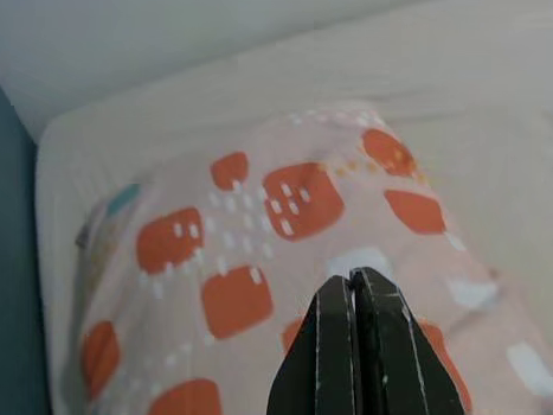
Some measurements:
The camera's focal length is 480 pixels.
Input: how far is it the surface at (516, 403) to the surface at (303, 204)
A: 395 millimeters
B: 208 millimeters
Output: B
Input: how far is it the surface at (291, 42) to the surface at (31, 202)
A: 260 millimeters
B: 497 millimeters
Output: B
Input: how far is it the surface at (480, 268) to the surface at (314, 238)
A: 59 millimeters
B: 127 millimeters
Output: B
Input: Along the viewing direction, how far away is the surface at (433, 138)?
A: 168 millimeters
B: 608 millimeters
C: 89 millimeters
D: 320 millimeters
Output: B
